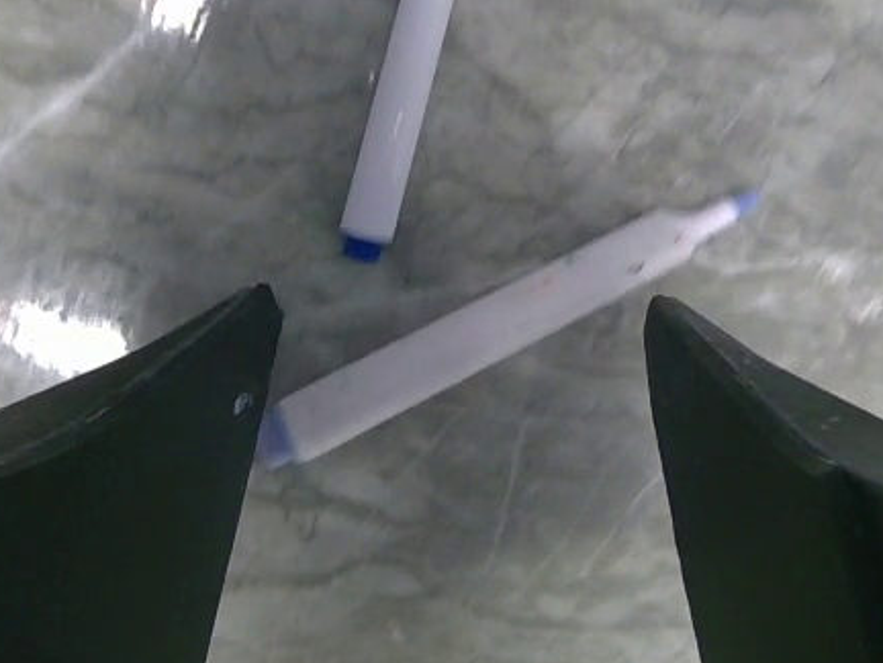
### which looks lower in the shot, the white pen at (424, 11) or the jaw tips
The jaw tips.

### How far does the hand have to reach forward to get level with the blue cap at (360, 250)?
8 millimeters.

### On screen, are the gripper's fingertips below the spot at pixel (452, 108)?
Yes.

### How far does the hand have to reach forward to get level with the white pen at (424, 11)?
37 millimeters.

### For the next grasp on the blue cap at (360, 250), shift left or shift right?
Left.

